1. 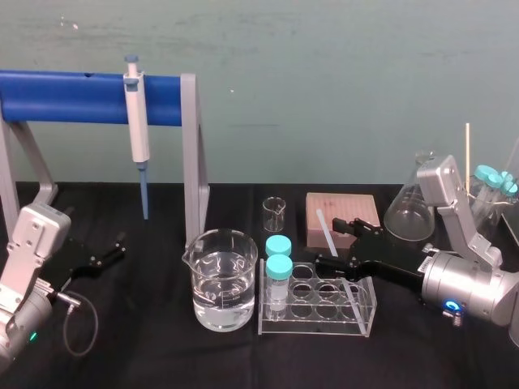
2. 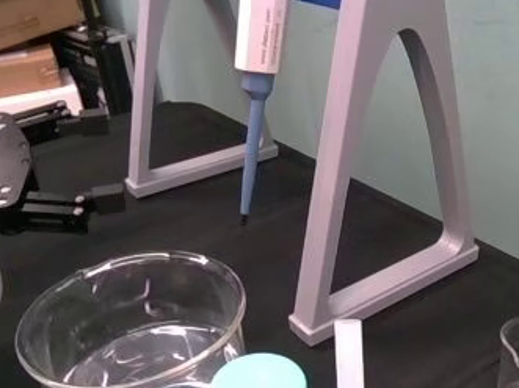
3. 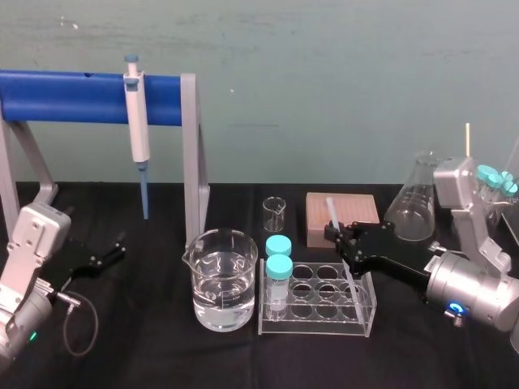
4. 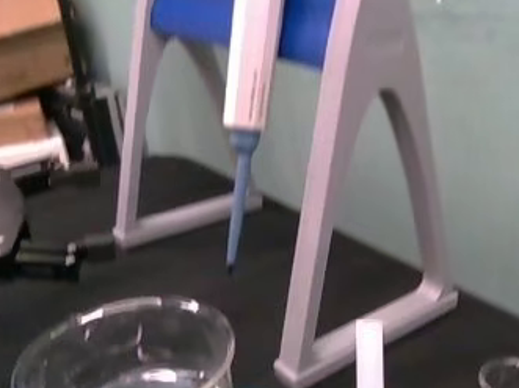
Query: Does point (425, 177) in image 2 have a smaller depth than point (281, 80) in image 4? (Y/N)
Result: Y
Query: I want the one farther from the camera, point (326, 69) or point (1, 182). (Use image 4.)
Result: Point (1, 182)
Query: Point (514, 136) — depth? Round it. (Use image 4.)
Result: 72 cm
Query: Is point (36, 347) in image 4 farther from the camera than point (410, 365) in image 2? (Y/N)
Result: N
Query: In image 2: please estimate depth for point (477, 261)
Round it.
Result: 47 cm
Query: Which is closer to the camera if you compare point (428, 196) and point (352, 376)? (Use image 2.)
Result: Point (352, 376)
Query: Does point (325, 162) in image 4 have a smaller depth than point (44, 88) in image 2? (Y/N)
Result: Y
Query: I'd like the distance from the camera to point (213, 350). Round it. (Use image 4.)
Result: 30 cm
